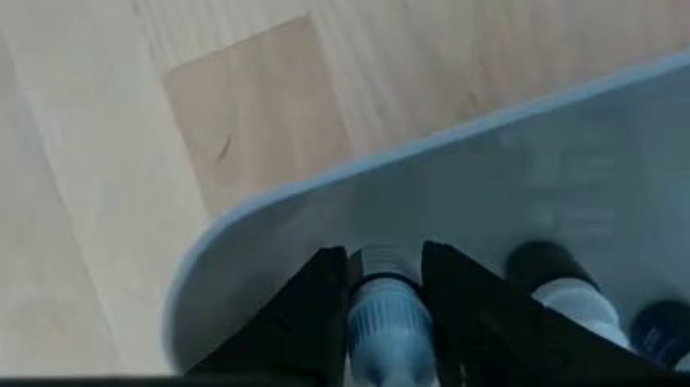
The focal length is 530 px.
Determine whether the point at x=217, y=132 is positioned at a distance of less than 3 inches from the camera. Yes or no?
no

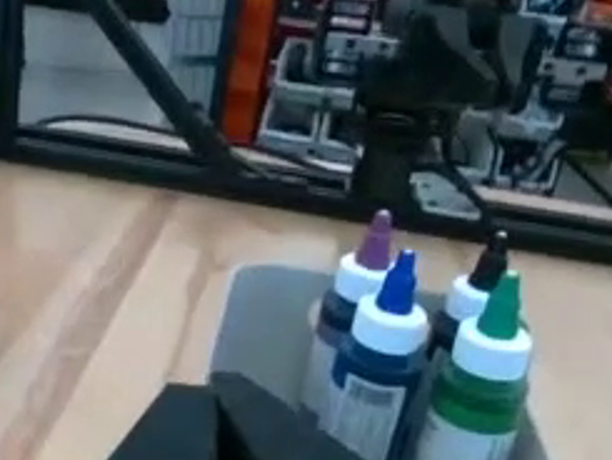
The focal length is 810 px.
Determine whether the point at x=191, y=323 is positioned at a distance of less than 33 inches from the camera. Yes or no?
yes

